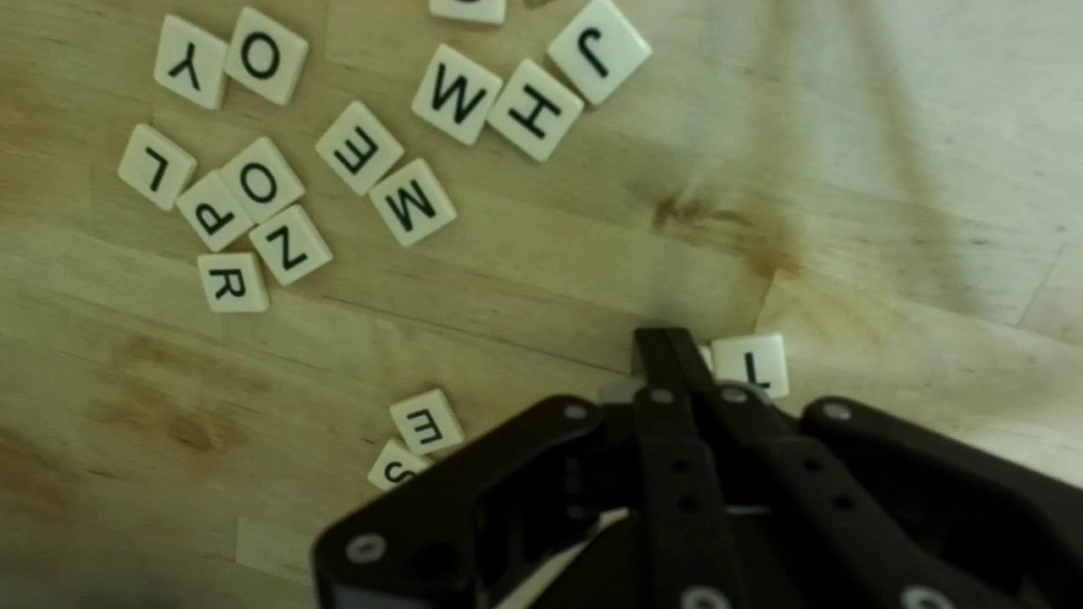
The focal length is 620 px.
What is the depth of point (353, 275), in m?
0.186
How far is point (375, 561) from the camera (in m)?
0.083
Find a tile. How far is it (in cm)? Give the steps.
Location: (536, 111)
Edges: (504, 89), (565, 133)
Apparent size = sqrt((565 - 504)^2 + (133 - 89)^2) = 75 px
True size: about 1.9 cm
Distance = focal length * true size / apparent size = 620 * 1.9 / 75 = 15.7 cm
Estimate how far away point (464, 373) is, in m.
0.191
